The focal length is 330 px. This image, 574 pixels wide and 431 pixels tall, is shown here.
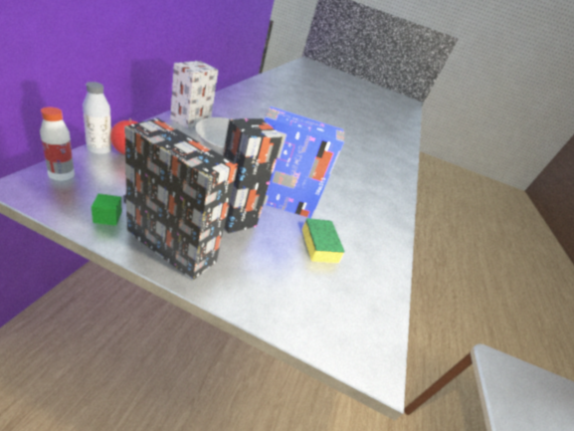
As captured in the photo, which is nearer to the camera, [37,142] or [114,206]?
[114,206]

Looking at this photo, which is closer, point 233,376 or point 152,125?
point 152,125

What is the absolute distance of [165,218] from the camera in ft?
1.655

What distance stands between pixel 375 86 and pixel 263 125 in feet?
5.336

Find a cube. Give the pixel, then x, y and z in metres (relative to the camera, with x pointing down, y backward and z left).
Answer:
(106, 209), at (-0.010, -0.560, 0.307)

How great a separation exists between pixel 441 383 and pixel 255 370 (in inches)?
25.56

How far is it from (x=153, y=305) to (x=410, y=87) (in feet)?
5.911

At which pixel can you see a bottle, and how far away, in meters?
(56, 144), 0.589 meters

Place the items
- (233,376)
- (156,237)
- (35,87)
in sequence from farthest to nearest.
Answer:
(233,376) > (35,87) > (156,237)

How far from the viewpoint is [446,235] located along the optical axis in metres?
2.368

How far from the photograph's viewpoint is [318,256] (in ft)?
2.119

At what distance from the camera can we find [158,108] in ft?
4.578

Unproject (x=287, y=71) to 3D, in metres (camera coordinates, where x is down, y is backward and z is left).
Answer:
(-0.742, -1.696, -0.004)

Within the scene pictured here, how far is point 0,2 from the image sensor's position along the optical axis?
0.717m

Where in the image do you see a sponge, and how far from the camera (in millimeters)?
[322,241], 656 millimeters

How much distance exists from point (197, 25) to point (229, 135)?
109.9 cm

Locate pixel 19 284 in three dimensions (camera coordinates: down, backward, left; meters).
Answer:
(0.230, -1.101, 0.900)

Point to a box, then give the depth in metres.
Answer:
[176, 194], 0.466 metres

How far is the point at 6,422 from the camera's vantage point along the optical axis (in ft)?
3.032

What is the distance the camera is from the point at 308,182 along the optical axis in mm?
707

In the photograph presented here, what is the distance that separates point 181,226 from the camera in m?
0.493
